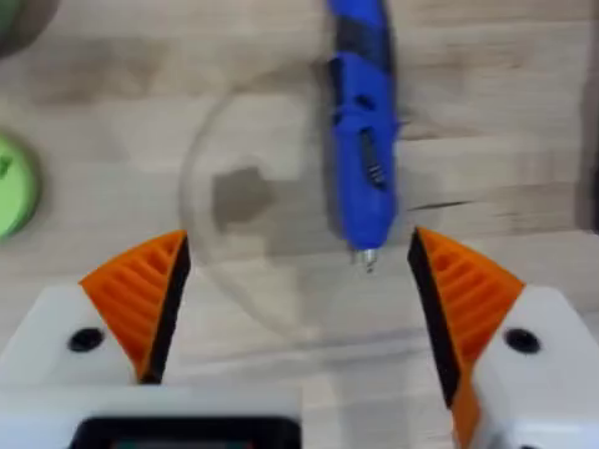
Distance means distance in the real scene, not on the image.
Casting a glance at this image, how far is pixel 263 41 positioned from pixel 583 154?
0.984 ft

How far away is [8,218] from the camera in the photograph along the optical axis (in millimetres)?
348

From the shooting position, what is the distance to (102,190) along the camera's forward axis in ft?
1.223

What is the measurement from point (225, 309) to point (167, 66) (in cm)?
21.0

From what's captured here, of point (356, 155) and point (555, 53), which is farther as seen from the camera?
point (555, 53)

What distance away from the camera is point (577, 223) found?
1.396ft

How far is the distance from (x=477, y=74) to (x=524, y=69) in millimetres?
43

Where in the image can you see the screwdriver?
(362, 137)

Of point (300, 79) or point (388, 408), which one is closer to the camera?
point (300, 79)

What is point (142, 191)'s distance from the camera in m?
0.376

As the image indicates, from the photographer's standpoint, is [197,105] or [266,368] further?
[266,368]

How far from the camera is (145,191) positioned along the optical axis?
377 mm

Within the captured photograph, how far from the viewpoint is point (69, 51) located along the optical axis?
1.152 feet

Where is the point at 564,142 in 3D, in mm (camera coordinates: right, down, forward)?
(236, -73, 410)

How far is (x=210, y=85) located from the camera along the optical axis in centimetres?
36.7

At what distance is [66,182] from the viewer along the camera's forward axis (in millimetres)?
369

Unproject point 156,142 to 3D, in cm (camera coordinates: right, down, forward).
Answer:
(-11.7, -6.7, 37.1)

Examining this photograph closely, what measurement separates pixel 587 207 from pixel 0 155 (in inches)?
19.59
